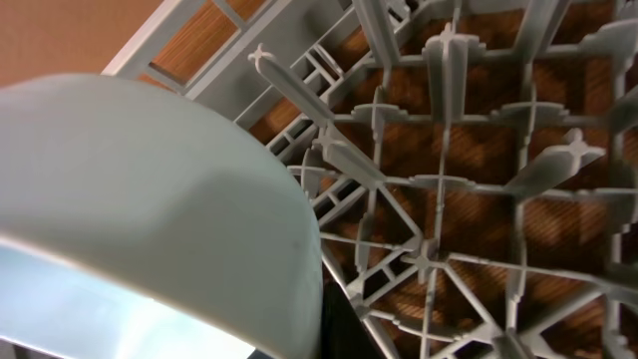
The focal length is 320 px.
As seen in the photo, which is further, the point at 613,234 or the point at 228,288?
the point at 613,234

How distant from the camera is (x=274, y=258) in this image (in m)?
0.07

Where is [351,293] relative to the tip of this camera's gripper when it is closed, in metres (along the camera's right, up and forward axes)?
(0.020, -0.030, 0.086)

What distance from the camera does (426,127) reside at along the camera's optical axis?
0.19m

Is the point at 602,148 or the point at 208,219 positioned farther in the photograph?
the point at 602,148

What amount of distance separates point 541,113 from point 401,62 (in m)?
0.08

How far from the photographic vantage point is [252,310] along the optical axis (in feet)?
0.21

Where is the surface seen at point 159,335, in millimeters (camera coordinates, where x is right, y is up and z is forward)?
(-65, -65, 133)

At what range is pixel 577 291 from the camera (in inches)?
5.83

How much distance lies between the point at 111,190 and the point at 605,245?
0.20 meters

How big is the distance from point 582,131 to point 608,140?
0.036 feet

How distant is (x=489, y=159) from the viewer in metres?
0.18

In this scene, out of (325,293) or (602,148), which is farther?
(602,148)

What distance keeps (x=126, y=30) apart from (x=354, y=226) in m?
0.27

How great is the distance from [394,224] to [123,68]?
17.0cm

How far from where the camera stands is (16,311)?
0.362ft

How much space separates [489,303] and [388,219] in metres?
0.07

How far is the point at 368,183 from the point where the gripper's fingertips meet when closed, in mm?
98

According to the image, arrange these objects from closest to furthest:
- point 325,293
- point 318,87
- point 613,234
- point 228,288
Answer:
point 228,288
point 325,293
point 613,234
point 318,87

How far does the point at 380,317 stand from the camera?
7.02 inches

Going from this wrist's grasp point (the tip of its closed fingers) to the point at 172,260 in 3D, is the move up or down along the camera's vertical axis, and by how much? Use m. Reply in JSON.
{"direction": "up", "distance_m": 0.020}

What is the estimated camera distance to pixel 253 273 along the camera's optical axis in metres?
0.07

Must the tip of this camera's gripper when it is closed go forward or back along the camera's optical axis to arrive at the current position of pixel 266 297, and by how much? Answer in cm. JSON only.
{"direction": "back", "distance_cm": 2.9}

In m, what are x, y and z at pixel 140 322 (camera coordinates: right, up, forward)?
(-0.073, -0.060, 0.133)

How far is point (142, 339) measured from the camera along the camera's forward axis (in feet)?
0.43

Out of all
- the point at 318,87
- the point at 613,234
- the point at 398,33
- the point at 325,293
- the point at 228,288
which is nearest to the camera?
the point at 228,288

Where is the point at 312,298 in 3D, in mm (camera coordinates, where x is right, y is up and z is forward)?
(-1, -28, 76)
